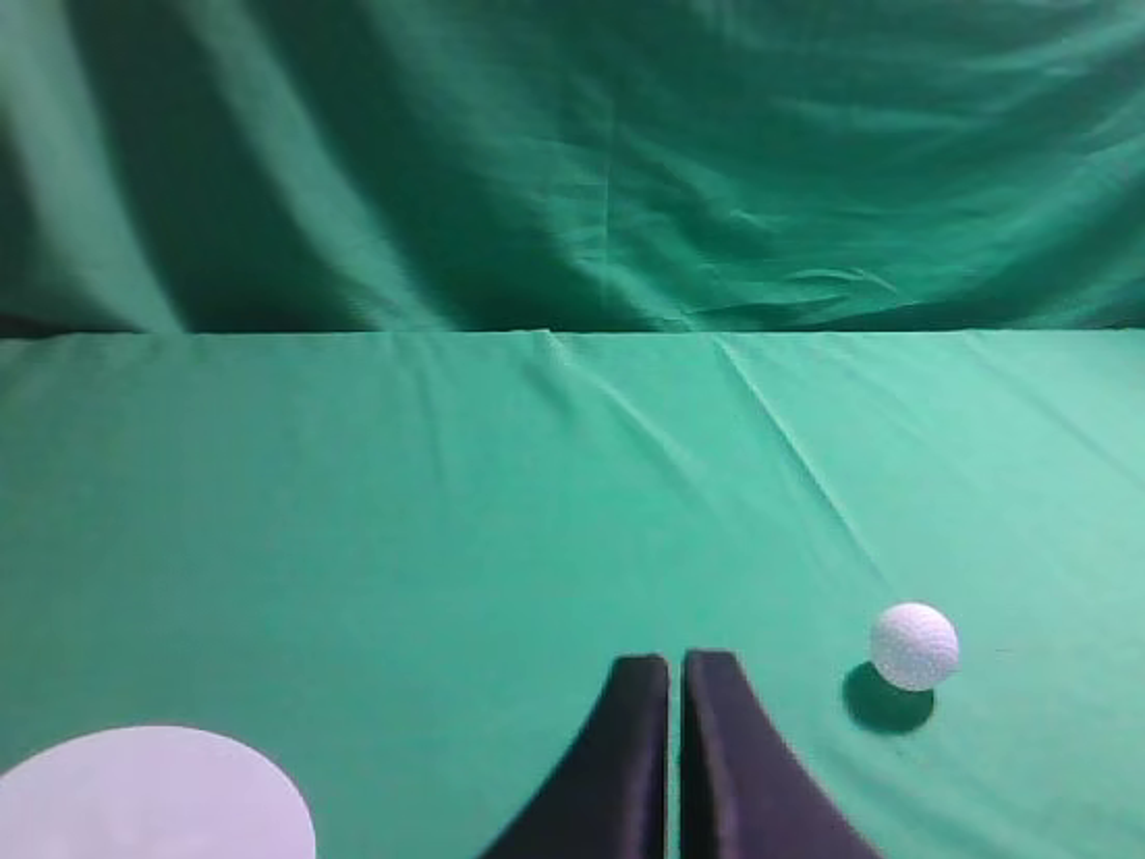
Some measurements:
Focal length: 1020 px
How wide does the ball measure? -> Just about 3.9 centimeters.
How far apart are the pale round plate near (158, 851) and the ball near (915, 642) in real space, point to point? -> My estimate is 31.0 centimeters.
